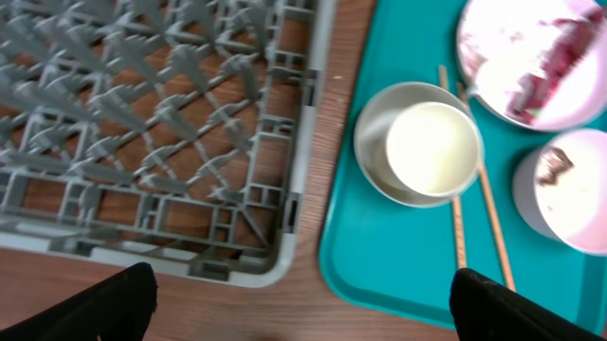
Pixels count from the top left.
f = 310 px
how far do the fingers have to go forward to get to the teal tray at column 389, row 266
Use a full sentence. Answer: The along-axis distance from the fingertips to the teal tray works out to 0.172 m.
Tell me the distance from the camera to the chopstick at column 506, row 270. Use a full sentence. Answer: Looking through the camera, the chopstick at column 506, row 270 is about 0.321 m away.
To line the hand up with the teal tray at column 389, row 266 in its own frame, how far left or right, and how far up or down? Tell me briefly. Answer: It's 0.089 m to the right and 0.156 m down.
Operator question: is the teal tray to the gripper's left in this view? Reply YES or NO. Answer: NO
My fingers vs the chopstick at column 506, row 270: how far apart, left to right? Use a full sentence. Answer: The arm's lateral step to align the jaws with the chopstick at column 506, row 270 is 0.214 m to the right.
